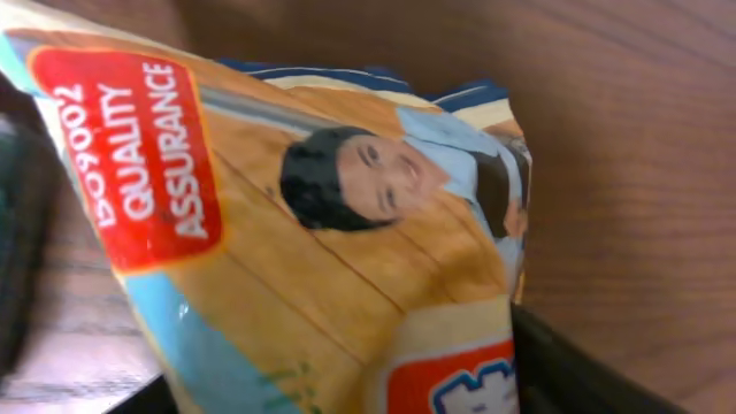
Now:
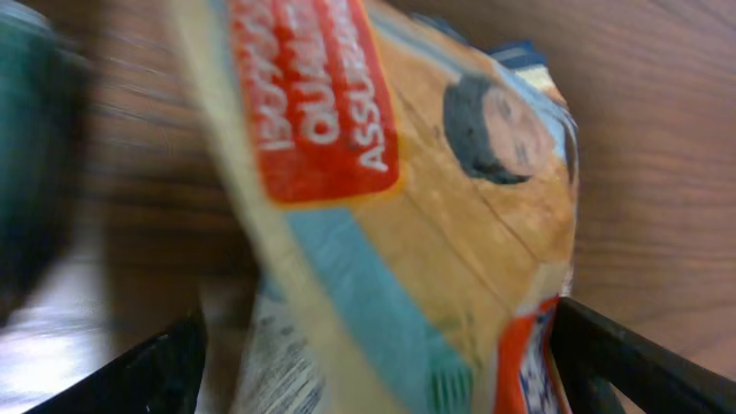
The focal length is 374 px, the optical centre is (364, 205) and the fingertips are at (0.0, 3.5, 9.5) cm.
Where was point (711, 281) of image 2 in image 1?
[712, 312]
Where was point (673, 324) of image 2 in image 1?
[669, 361]
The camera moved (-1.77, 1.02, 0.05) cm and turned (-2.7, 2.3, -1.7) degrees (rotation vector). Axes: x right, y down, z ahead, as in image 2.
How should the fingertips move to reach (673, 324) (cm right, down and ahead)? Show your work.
Match in image 1: (669, 361)
Lens distortion: small
Without the rotation = (669, 361) rotated by (2.7, -2.3, 1.7) degrees = (635, 345)
Shift in x = 635 - 673 = -38 px
Pixels from centre = 635 - 364 = 271 px
Depth = (focal length × move right - pixels from centre × move ahead) / shift = (374 × (-1.77) - 271 × 0.05) / (-38) = (-661.98 - 13.55) / (-38) = -675.53 / (-38) = 17.8 cm
Right of the camera ≈ 14.9 cm
Down from the camera ≈ 5.8 cm
Offset = (right, down, depth) - fingertips = (14.9, 5.8, 17.8) - (0.0, 3.5, 9.5) = (14.9, 2.3, 8.3) cm
Between the fingers? no
